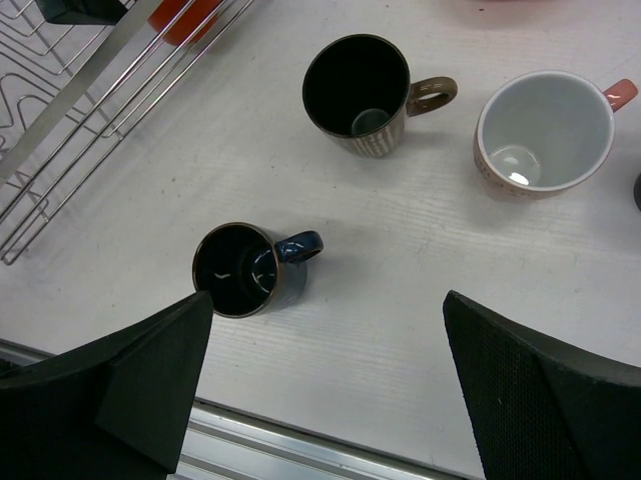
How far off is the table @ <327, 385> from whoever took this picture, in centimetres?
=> 31.3 cm
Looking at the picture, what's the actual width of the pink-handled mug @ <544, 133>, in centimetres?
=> 6.8 cm
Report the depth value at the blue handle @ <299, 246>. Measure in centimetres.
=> 25.5 cm
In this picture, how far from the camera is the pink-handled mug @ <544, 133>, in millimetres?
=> 252 mm
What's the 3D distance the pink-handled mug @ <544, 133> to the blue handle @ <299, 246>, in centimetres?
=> 17.4 cm
